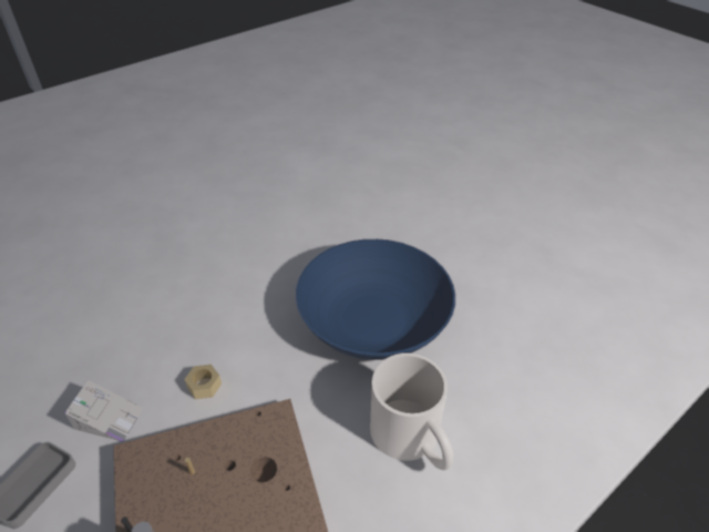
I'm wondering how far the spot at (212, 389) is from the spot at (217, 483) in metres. 0.112
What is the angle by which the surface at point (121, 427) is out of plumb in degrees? 61
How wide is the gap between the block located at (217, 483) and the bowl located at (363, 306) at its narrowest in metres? 0.068
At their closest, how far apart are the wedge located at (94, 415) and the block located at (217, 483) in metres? 0.016
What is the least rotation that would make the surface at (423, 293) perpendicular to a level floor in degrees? 48
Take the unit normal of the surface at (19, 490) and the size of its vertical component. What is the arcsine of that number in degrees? 90
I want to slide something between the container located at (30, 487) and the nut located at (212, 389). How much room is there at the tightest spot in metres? 0.125
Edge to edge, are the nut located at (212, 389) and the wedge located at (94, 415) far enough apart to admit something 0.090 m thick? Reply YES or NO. NO
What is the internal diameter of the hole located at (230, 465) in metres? 0.011
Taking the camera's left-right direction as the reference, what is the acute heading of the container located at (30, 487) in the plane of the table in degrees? 63
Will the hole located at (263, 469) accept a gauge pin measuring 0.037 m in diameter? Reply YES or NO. NO
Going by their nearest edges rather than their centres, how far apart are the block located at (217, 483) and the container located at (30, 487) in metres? 0.041
